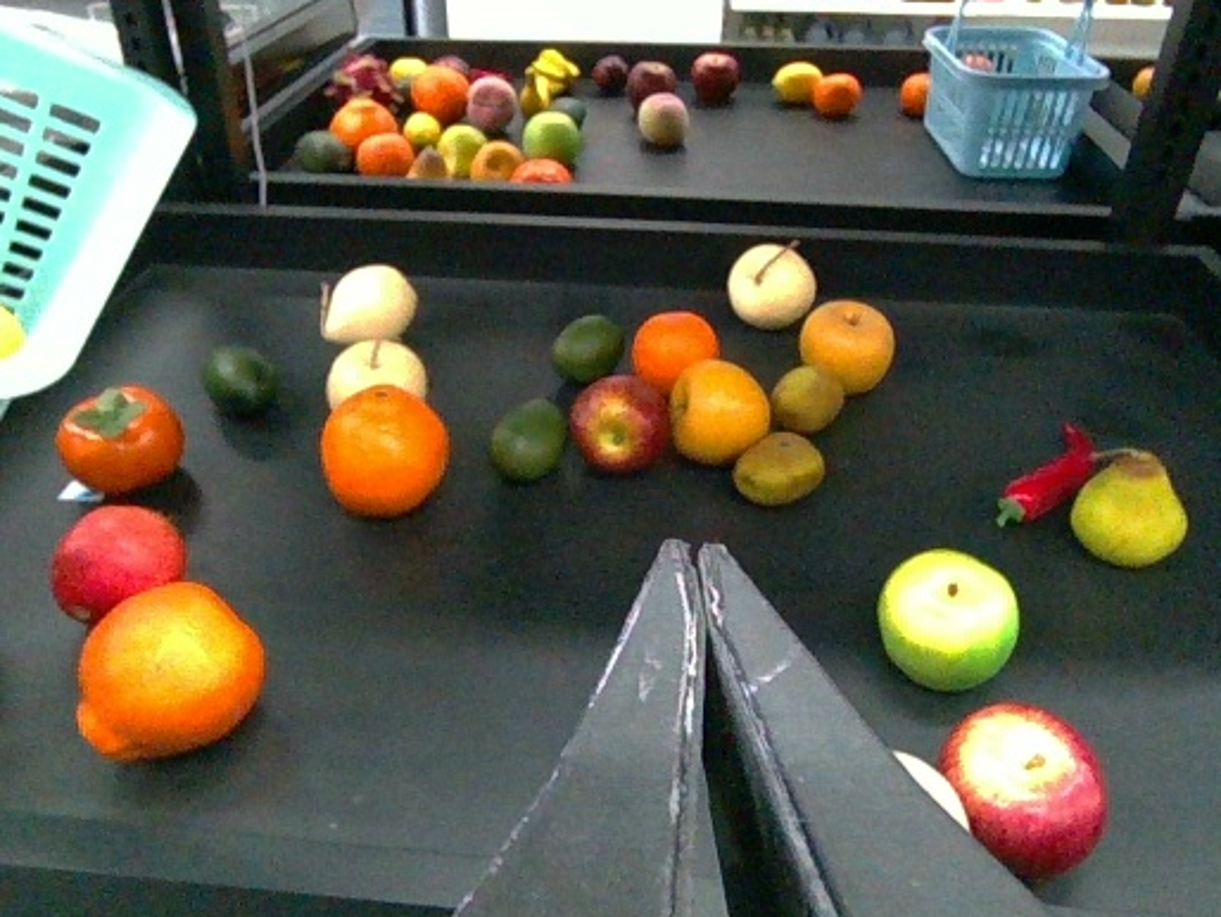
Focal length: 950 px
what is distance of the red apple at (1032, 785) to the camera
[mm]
Roughly 468 millimetres.
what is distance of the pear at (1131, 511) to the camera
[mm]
Roughly 662 millimetres.
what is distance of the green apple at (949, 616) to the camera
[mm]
Roughly 571 millimetres.
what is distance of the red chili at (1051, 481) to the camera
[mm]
Roughly 738 millimetres.
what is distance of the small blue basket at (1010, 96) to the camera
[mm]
Roughly 1376 millimetres.
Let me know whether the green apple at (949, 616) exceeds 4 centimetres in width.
Yes.
